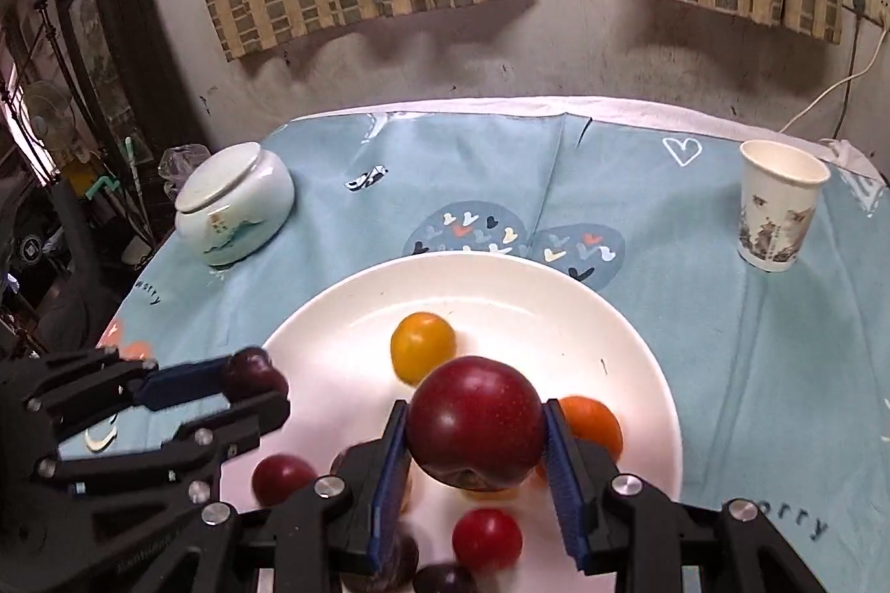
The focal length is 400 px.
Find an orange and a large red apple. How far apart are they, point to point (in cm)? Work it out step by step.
Orange: at (591, 425), depth ≈ 16.4 cm
Large red apple: at (476, 422), depth ≈ 9.8 cm
Difference across the image ≈ 5.5 cm
Depth difference = 16.4 - 9.8 = 6.6 cm
Distance = √(difference across the image² + depth difference²) = √(5.5² + 6.6²) = 8.6 cm
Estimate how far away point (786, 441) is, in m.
0.167
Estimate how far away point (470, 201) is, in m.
0.332
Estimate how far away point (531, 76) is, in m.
0.813
